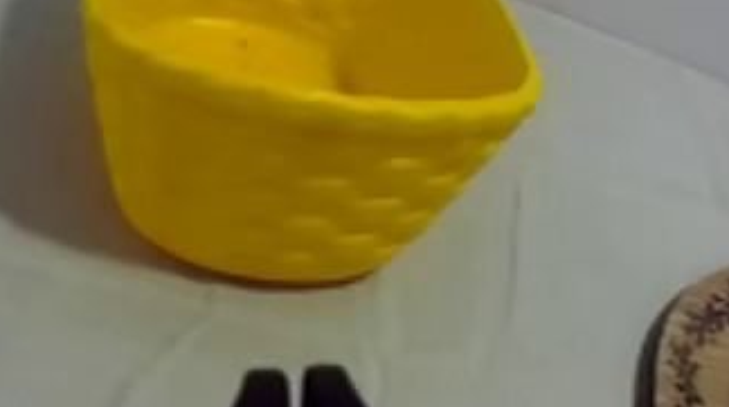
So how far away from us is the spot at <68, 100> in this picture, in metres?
0.437 m.

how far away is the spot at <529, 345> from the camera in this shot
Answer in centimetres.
41.3 cm.

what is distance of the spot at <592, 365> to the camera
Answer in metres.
0.417 m.

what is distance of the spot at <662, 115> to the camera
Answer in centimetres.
66.4 cm.

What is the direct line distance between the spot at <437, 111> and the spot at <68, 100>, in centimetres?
22.0 cm.

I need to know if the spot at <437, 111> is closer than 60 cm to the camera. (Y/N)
Y.

